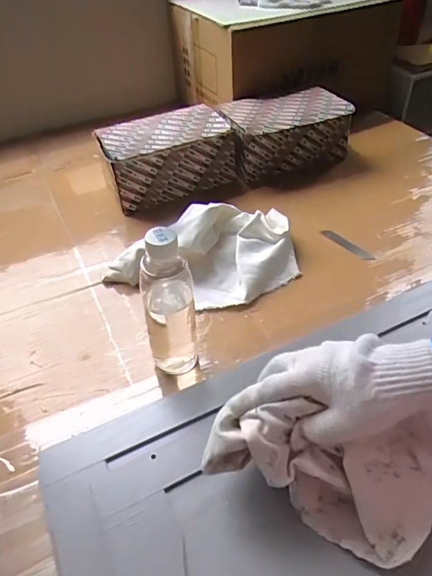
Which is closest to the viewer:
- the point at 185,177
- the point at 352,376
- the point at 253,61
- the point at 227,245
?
the point at 352,376

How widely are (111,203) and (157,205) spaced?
0.088 meters

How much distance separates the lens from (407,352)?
1.135 feet

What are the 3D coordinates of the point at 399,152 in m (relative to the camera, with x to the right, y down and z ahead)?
(0.399, -0.295, 0.985)

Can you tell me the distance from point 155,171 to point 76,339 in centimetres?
35.2

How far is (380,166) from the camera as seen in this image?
0.934 meters

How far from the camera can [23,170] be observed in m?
1.008

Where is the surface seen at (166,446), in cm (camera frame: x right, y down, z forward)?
(-4.9, 15.8, 44.9)

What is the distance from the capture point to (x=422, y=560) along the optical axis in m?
0.374

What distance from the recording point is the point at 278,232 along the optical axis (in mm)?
715

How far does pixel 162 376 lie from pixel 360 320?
0.858 feet

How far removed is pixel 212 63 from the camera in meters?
1.004

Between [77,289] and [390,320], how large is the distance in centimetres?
44.9

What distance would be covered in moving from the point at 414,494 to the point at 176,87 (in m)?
1.134

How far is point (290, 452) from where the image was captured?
37.2cm

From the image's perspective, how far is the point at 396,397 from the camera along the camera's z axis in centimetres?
32.5

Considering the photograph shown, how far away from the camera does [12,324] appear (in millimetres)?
638

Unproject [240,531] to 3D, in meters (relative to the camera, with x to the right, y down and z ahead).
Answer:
(0.022, 0.219, 0.407)

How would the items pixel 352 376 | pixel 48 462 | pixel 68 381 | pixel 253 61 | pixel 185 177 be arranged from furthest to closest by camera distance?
1. pixel 253 61
2. pixel 185 177
3. pixel 68 381
4. pixel 48 462
5. pixel 352 376

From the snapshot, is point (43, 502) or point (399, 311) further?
point (399, 311)

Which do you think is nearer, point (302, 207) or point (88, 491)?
point (88, 491)

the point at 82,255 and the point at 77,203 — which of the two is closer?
the point at 82,255

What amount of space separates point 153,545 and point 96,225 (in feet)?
1.977
